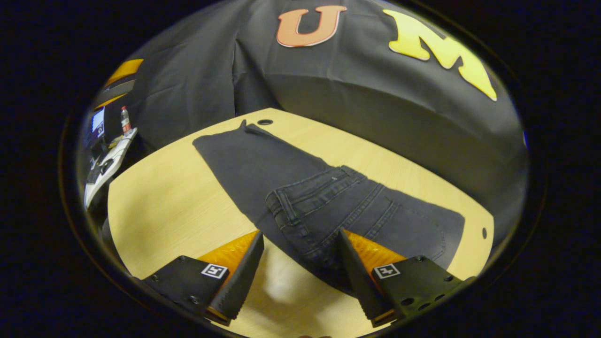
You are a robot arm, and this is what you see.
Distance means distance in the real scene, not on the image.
* **Euclidean distance the spot at pixel 196,110 to the spot at pixel 338,102:** 0.745 m.
* **the spot at pixel 338,102 vs the spot at pixel 227,263 nearer:** The spot at pixel 227,263.
* **the spot at pixel 196,110 depth (from camera):** 0.618 m.
* **range to the spot at pixel 328,117:** 0.462 m.
* **range to the spot at pixel 241,160:** 0.281 m.
* **depth of the spot at pixel 235,111:** 0.742 m.
* **depth at the spot at pixel 288,130:** 0.422 m.
